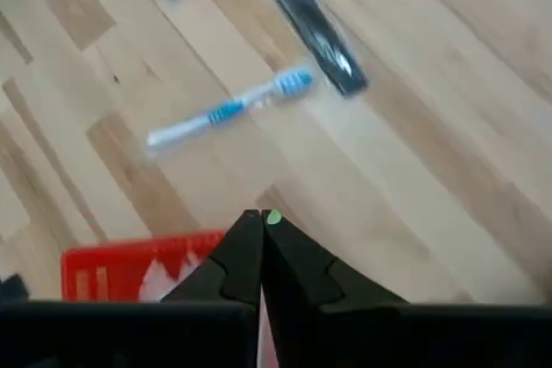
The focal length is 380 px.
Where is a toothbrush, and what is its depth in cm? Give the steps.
Pixel: (290, 84)
Endpoints: (148, 137), (313, 75)
Apparent size = sqrt((313 - 148)**2 + (137 - 75)**2) = 176 px
Real size ~ 15.9 cm
Distance = focal length * real size / apparent size = 380 * 15.9 / 176 = 34.3 cm
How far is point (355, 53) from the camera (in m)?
0.338
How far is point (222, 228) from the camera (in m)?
0.326
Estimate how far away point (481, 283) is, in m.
0.291
